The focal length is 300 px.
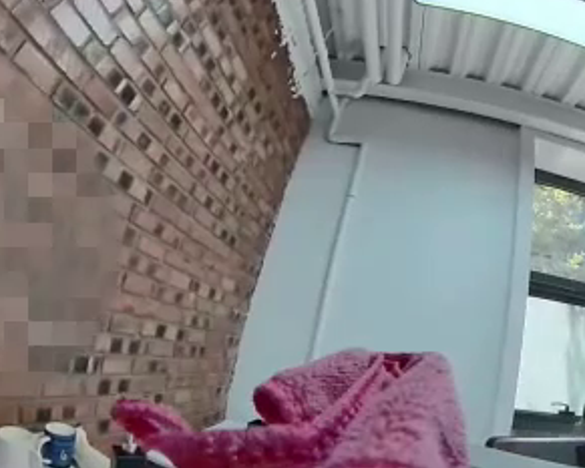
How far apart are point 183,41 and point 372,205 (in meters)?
1.14

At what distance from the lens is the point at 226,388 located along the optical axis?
145.3cm

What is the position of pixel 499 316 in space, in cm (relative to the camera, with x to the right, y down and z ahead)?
(97.3, 38.5, 118.8)

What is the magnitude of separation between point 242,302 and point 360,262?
626 mm

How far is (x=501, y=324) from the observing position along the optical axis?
1.17m

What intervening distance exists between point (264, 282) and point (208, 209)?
1.837 ft

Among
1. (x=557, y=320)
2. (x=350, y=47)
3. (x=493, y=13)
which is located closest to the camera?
(x=493, y=13)

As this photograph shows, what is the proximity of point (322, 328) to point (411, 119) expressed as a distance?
1381mm

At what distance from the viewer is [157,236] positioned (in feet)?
3.37

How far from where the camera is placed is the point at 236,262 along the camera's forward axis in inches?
58.05

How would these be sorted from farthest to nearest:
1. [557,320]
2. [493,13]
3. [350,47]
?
[350,47] → [557,320] → [493,13]

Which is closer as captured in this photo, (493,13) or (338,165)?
(493,13)

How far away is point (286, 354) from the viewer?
146.3cm

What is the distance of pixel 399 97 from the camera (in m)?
1.83

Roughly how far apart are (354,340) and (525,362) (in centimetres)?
106.8

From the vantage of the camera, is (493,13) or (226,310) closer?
(493,13)

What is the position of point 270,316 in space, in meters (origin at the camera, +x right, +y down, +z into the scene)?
(-0.123, 0.412, 1.569)

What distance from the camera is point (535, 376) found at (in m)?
1.25

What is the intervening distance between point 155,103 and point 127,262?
45.6cm

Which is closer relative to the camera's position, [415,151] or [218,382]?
[218,382]

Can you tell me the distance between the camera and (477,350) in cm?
116.3

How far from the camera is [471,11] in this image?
94.8 centimetres

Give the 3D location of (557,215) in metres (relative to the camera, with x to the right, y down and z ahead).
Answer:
(1.734, -0.196, 1.539)
